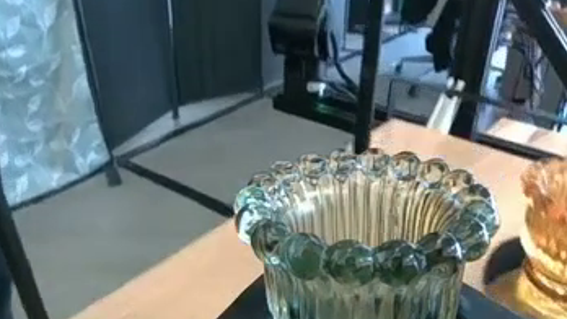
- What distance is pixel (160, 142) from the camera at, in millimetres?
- Estimated at 2626 millimetres.
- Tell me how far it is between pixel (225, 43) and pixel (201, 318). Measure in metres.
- ~2.762 metres
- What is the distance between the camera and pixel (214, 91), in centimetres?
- About 293.6 centimetres from the camera.
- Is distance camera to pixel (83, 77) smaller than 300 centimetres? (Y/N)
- Y.
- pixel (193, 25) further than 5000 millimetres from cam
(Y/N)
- N.
